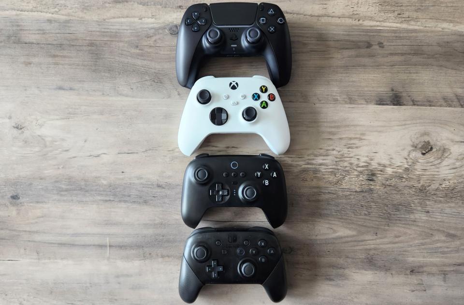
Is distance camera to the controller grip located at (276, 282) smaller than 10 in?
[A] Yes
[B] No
[B] No
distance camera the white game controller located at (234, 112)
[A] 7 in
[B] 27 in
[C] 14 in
[B] 27 in
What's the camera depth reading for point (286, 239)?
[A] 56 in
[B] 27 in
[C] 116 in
[B] 27 in
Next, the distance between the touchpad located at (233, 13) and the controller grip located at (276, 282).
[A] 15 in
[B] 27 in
[A] 15 in
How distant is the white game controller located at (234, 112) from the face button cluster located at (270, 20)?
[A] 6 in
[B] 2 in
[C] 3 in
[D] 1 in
[A] 6 in
